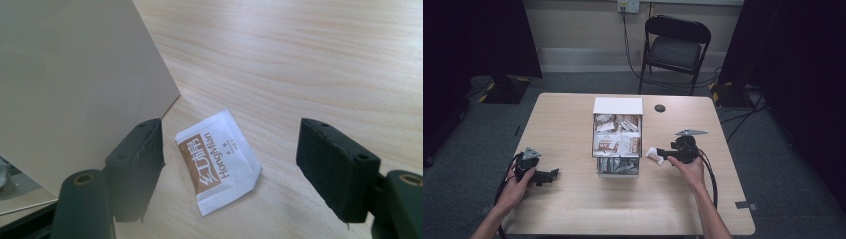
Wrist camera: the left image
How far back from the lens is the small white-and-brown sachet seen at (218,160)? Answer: It's roughly 16.1 cm from the lens.
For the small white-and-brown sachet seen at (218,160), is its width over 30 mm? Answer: yes
